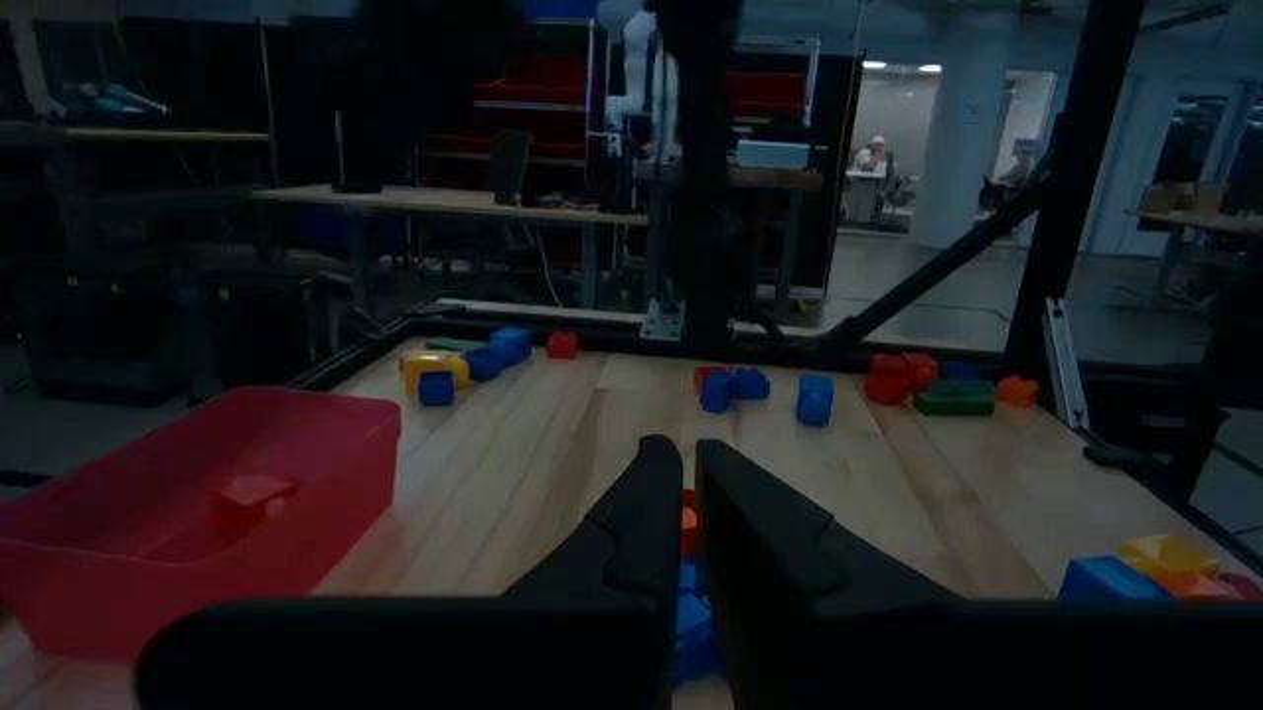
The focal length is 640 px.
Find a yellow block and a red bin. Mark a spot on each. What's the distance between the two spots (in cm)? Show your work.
Yellow block: at (1159, 553), depth ≈ 38.2 cm
Red bin: at (147, 503), depth ≈ 37.7 cm
Difference across the image ≈ 60.9 cm
Depth difference = 38.2 - 37.7 = 0.5 cm
Distance = √(difference across the image² + depth difference²) = √(60.9² + 0.5²) = 60.9 cm
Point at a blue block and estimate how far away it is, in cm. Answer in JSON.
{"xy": [1102, 578], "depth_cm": 34.7}
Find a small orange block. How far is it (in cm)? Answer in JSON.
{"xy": [1019, 391], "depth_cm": 68.0}
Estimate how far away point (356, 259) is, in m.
3.300
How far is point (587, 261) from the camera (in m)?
3.265
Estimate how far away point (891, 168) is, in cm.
442.9
